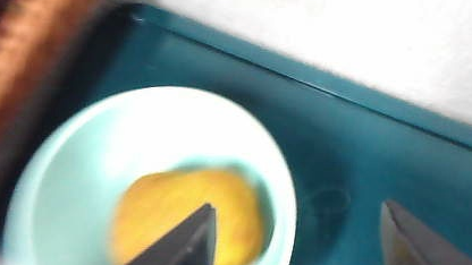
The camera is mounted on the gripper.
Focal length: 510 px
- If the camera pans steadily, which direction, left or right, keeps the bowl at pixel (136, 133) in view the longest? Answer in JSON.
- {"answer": "left"}
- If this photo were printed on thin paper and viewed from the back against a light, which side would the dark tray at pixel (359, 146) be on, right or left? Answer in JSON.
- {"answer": "left"}
